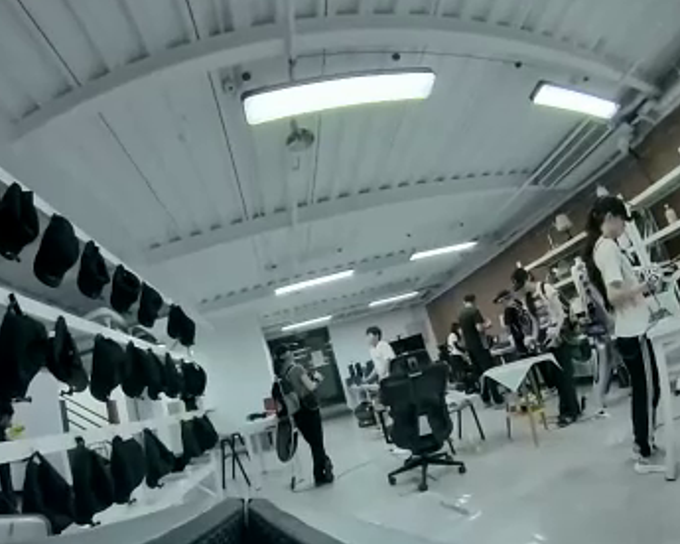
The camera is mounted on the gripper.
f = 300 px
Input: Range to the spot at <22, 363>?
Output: Close to 44 centimeters.
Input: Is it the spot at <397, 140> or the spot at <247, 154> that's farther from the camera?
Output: Farther: the spot at <397, 140>
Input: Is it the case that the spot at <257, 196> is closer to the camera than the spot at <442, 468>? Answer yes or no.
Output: No.
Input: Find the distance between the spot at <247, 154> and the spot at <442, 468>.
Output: About 317 centimeters.
